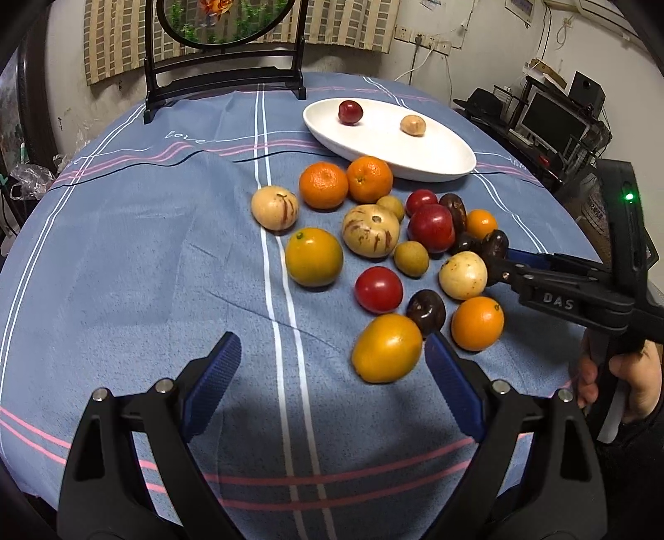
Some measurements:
Operator: Cutting a strip off one side of this photo to lose the red apple located at (430, 225) but keep the tan round fruit located at (275, 207), which side should I cut, left or right? Answer in JSON.
Robot: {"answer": "right"}
Operator: If the tan round fruit located at (275, 207) should be pushed away from the red apple located at (430, 225), do the fingers go on its left or right side in the camera image? Answer in JSON.
Robot: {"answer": "right"}
